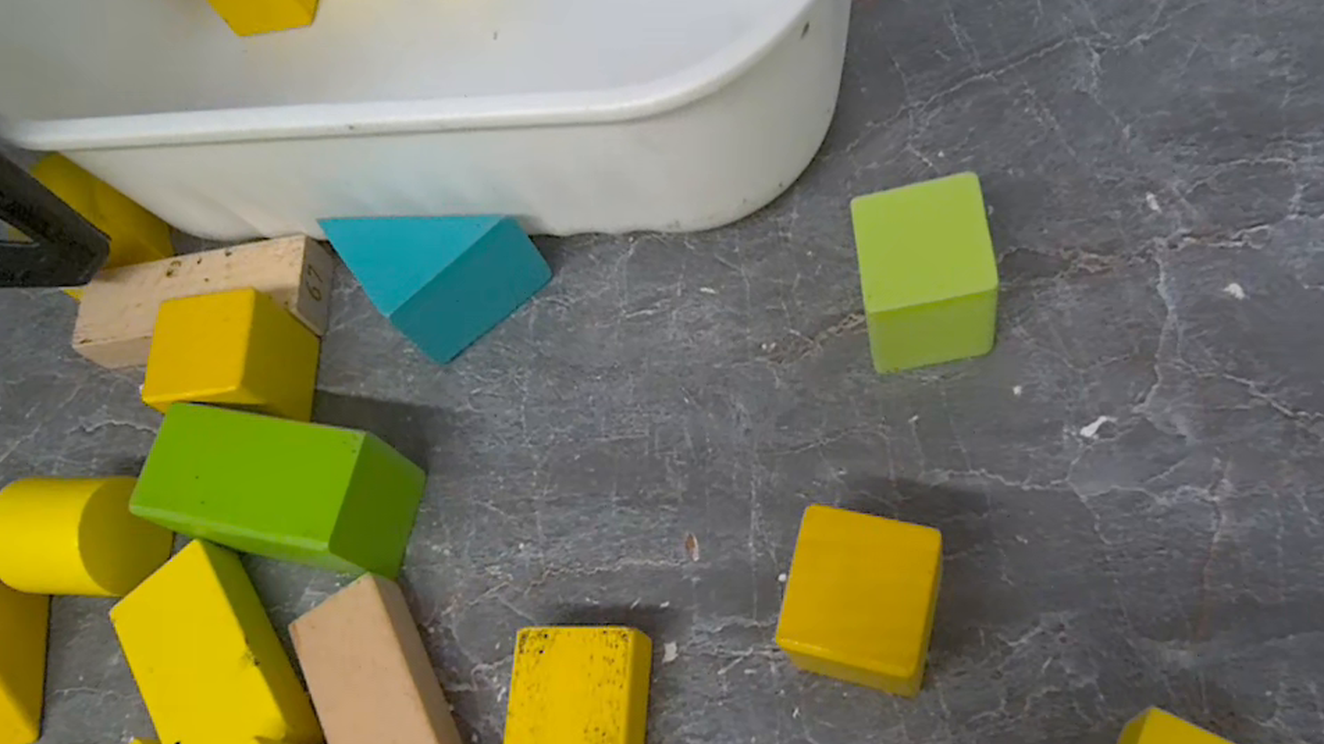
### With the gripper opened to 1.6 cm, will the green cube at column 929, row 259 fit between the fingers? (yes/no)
No

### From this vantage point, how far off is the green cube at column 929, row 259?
0.214 m

